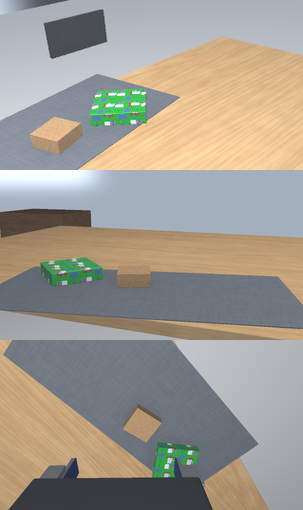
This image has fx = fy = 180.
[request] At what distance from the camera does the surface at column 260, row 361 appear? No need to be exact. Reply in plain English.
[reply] About 1110 millimeters from the camera.
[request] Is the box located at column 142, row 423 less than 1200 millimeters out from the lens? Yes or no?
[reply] yes
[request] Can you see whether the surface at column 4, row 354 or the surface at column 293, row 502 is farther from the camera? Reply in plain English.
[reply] It's the surface at column 293, row 502.
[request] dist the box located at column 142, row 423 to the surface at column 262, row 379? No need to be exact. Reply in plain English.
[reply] They're about 1050 millimeters apart.
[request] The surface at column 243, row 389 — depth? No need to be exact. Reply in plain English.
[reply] It's about 1187 millimeters away.
